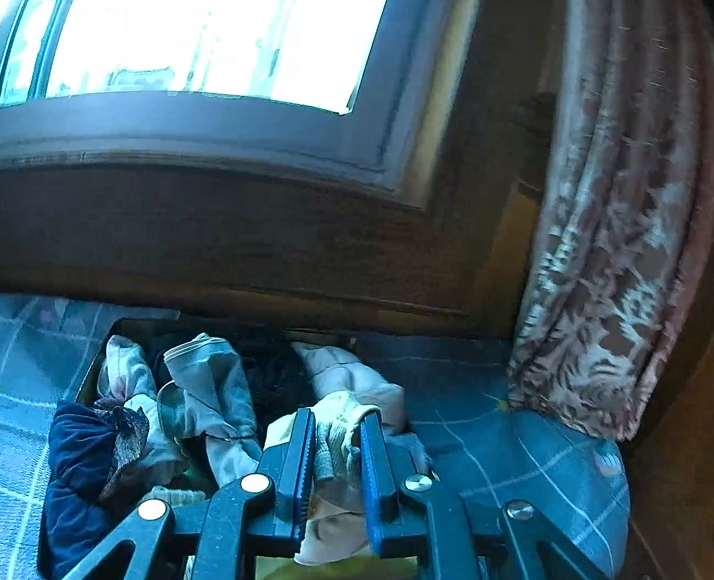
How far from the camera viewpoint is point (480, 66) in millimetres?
364

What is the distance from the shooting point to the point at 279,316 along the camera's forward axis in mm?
452

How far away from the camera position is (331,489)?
97 mm

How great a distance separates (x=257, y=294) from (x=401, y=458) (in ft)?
1.25

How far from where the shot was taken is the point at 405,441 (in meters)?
0.25

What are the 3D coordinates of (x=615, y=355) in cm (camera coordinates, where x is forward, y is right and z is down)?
(36.3, 36.3, 7.7)

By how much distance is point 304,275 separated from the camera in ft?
1.46

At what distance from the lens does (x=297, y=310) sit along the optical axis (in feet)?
1.50

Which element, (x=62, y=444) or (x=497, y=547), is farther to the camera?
(x=62, y=444)

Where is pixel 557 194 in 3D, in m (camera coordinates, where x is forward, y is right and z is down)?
(0.396, 0.276, -0.139)

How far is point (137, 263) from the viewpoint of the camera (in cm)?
37.3

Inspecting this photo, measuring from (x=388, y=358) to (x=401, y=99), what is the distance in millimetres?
377

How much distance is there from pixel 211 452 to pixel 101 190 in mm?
352

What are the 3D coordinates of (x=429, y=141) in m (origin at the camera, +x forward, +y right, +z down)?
(0.421, 0.099, -0.204)

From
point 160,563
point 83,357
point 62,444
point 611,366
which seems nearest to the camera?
point 160,563

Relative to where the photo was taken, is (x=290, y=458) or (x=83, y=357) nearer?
(x=290, y=458)

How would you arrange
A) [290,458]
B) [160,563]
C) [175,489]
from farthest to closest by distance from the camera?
[175,489], [290,458], [160,563]

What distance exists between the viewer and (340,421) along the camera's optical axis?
0.11 meters

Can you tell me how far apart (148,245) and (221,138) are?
176mm

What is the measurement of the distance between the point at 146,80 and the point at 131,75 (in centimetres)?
3.2

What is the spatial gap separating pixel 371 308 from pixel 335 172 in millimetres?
204

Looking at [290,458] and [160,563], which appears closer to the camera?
[160,563]

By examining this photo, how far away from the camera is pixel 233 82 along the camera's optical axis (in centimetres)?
39.9
